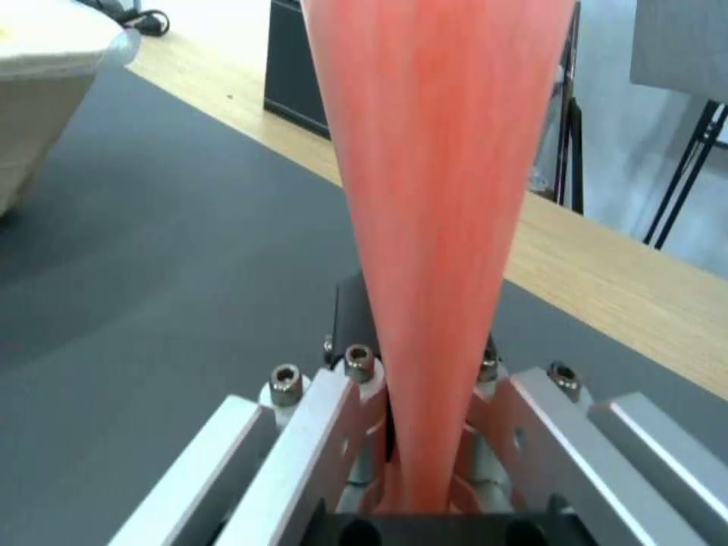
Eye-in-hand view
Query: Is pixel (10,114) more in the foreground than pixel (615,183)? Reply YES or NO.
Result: YES
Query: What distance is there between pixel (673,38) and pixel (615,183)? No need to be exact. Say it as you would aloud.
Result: ninety-four centimetres
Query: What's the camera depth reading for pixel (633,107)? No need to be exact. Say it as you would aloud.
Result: one hundred eighty-nine centimetres
